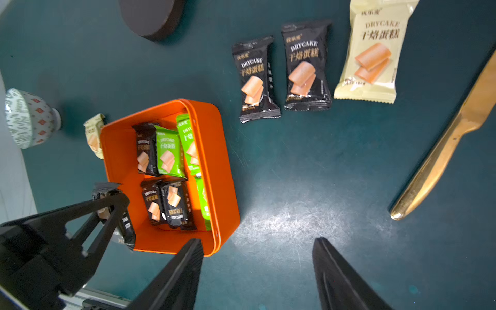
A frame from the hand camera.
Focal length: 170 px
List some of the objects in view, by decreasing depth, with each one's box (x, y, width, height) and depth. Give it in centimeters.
1. cream snack packet: [84, 113, 20, 46], 34.8 cm
2. orange plastic bin: [101, 99, 139, 158], 29.1 cm
3. green snack packet: [155, 125, 31, 53], 27.7 cm
4. green snack packet: [195, 177, 16, 44], 26.1 cm
5. dark round object: [119, 0, 66, 41], 25.5 cm
6. green snack packet: [176, 113, 24, 62], 23.7 cm
7. cream snack packet: [334, 0, 85, 104], 16.2 cm

